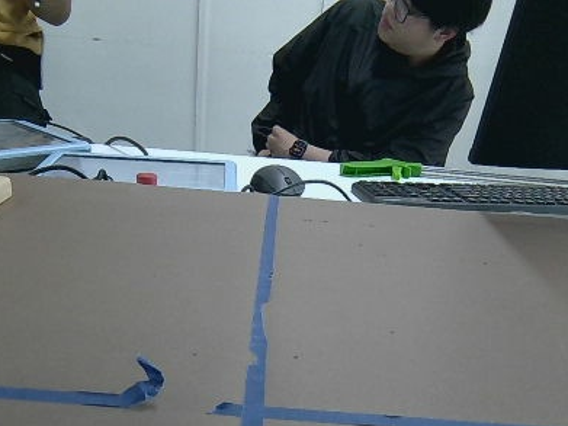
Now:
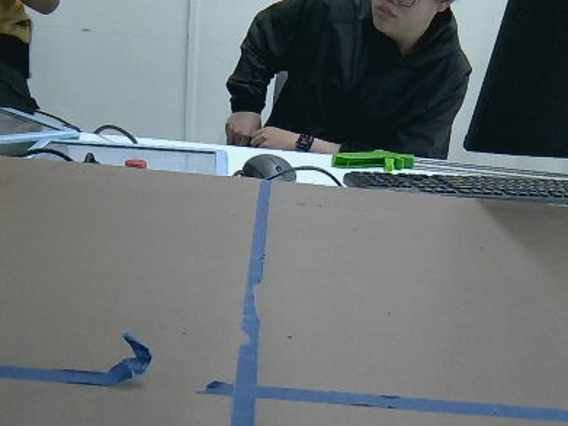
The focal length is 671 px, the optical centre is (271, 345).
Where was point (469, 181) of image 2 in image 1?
[476, 189]
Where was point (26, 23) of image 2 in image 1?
[38, 35]
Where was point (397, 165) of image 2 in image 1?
[404, 173]
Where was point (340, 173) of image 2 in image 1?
[348, 183]
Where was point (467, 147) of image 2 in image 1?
[472, 159]
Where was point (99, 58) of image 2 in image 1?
[110, 67]
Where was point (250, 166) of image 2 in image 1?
[259, 177]
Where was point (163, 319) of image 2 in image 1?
[174, 340]
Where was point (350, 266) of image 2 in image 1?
[356, 284]
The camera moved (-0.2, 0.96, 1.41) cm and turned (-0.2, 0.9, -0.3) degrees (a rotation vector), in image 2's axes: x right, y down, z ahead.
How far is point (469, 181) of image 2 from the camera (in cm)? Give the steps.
Same point in image 1: (476, 189)
Lens distortion: small
Corrected for the turn = (476, 189) rotated by (0.2, -0.9, 0.3) degrees = (466, 188)
Parallax in y = 188 - 181 = 7 px, too small to triangulate
Estimated depth ≈ 113.7 cm
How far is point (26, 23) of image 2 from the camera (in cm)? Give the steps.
Same point in image 1: (38, 35)
Lens distortion: small
Corrected for the turn = (38, 35) rotated by (0.2, -0.9, 0.3) degrees = (27, 29)
Parallax in y = 29 - 23 = 6 px, too small to triangulate
Estimated depth ≈ 166.3 cm
